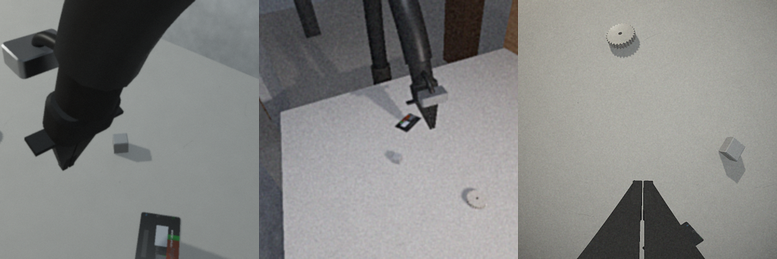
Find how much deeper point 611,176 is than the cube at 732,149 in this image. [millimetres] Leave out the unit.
31

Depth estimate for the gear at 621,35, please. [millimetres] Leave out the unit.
201

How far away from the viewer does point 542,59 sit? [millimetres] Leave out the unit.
223

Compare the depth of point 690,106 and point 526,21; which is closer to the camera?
point 690,106

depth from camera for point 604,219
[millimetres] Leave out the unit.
196

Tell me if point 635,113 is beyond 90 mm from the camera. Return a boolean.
true

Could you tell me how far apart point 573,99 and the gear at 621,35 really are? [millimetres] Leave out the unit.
126

